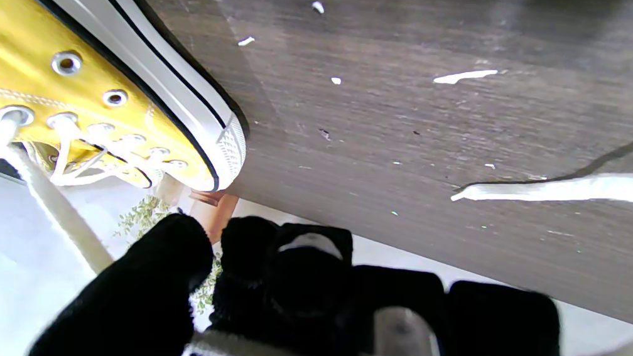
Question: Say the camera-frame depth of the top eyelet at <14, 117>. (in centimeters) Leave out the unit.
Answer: 12.2

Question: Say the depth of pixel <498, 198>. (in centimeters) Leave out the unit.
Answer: 21.2

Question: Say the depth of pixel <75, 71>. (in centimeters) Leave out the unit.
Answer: 12.3

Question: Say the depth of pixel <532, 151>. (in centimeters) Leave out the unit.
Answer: 14.8

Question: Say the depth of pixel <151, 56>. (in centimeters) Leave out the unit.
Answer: 14.4

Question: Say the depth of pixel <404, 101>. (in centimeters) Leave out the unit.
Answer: 14.7

